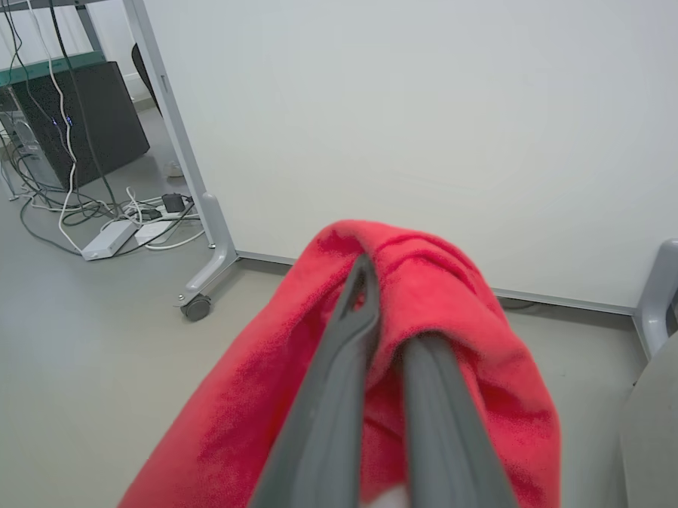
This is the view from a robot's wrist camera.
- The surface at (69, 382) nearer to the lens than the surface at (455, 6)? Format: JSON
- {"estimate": false}
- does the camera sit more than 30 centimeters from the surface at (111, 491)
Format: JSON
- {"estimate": true}
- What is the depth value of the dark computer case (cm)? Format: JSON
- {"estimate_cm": 168.6}
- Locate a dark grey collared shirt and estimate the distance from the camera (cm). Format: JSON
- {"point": null, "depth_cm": null}
